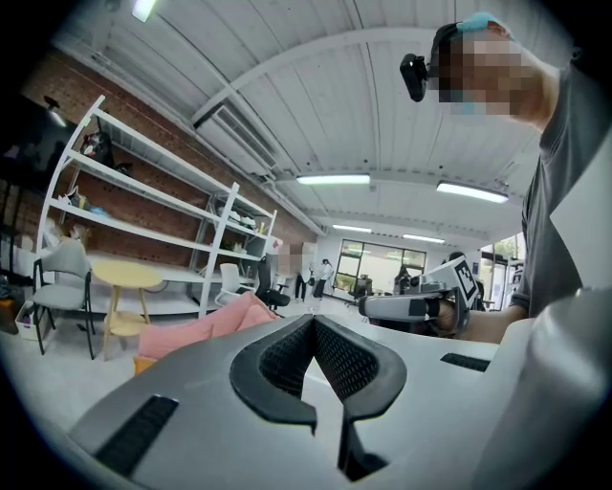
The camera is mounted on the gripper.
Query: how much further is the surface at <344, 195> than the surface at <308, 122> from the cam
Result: Behind the surface at <308, 122>, at a greater camera distance, sits the surface at <344, 195>, by 5.7 feet.
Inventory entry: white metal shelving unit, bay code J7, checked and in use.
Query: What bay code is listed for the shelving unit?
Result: J7
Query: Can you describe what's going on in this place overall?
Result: This is a bright indoor workspace with a white ceiling, strip lights, a brick wall and white shelving along the left side. A person in a dark top with a device strapped to their head stands close by on the right, while other people and chairs are visible further back. Black gripper fingers on a grey body fill the foreground.
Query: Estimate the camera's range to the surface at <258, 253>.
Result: In camera coordinates, the surface at <258, 253> has a depth of 8.9 feet.
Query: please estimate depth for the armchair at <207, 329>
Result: Seen from the camera, the armchair at <207, 329> lies at a depth of 2.2 feet.
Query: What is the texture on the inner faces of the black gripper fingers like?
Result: They have a fine, bumpy grid-like texture.
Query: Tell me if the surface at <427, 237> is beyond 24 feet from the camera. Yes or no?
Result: No
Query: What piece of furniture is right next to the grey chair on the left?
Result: A round yellow table
